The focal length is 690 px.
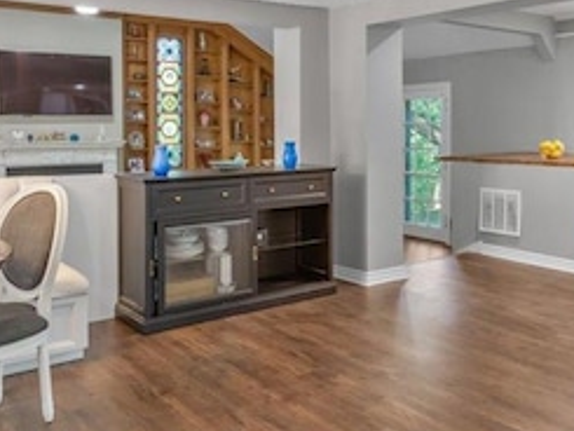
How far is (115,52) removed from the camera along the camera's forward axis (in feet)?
25.5

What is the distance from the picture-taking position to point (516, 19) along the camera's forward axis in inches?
247

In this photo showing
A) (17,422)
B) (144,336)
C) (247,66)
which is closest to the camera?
(17,422)

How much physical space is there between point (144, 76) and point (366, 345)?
5.34m

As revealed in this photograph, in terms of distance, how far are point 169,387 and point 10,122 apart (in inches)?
192

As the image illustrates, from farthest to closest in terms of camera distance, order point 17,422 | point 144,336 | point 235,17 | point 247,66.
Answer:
point 247,66, point 235,17, point 144,336, point 17,422

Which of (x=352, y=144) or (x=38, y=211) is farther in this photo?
(x=352, y=144)

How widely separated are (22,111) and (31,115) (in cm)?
11

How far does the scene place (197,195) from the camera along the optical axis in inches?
169

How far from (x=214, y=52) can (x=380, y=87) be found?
3.95 m

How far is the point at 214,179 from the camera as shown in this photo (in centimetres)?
434

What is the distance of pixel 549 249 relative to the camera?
5721mm

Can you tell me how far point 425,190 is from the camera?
7.79 meters

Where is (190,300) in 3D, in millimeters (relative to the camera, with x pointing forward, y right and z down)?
(4360, -580, 507)

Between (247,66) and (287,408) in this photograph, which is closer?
(287,408)

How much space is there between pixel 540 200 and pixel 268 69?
4414 millimetres

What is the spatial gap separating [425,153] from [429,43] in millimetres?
1310

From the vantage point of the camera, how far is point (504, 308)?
452 centimetres

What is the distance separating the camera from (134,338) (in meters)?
4.07

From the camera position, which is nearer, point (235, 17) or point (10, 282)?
point (10, 282)

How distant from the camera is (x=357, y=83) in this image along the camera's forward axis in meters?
5.16

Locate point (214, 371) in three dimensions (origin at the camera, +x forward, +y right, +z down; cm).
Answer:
(352, -35, 75)

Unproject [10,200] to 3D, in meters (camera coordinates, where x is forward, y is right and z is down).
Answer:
(3.50, -1.35, -0.09)
